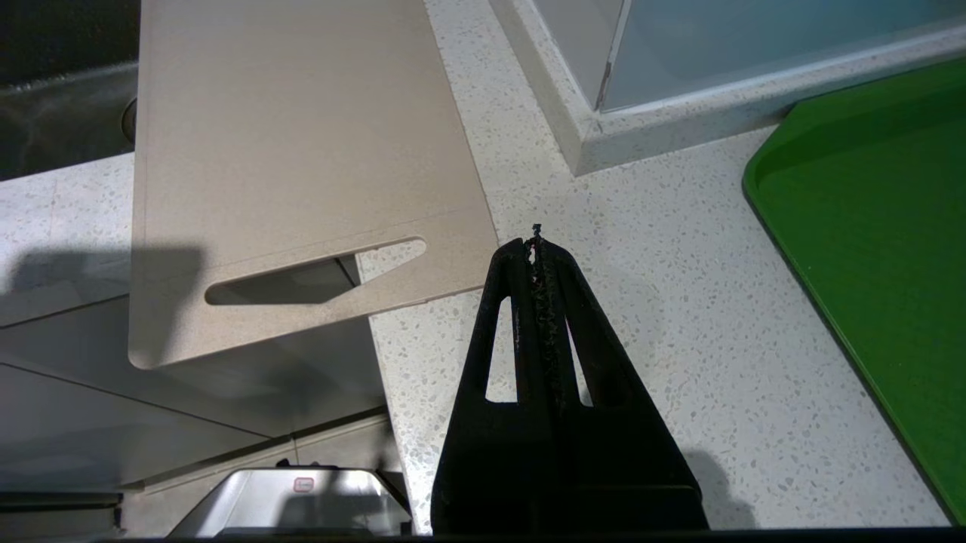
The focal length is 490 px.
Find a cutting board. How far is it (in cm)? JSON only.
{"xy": [303, 159], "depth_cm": 35.9}
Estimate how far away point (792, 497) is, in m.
0.266
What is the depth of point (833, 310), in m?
0.304
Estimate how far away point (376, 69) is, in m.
0.398
